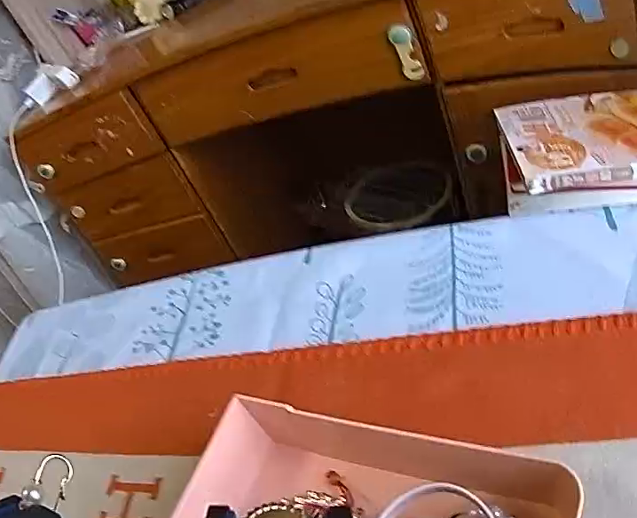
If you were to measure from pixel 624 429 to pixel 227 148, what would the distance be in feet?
3.348

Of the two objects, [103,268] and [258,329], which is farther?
[103,268]

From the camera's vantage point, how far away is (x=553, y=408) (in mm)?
255

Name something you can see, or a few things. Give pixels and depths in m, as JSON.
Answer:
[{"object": "pink tray", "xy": [267, 431], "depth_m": 0.288}]

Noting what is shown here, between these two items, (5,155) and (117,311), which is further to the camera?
(5,155)

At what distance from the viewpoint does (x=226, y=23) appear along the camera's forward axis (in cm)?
86.7

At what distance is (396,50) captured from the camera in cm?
78.4

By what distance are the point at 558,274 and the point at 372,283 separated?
0.414 ft

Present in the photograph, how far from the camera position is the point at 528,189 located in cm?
55.7

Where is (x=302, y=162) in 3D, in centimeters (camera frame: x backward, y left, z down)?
(-135.6, 3.8, -24.5)

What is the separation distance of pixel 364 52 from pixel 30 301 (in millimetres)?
944

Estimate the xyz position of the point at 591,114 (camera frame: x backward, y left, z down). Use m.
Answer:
(-0.607, -0.338, -0.196)

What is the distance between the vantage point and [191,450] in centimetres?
31.8

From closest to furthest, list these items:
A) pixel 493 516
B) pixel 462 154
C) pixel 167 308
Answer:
pixel 493 516 < pixel 167 308 < pixel 462 154

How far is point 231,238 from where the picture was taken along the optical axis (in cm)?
115.5

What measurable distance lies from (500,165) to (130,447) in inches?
29.76

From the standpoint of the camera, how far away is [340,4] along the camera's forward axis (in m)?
0.747

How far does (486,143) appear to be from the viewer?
85.9 cm
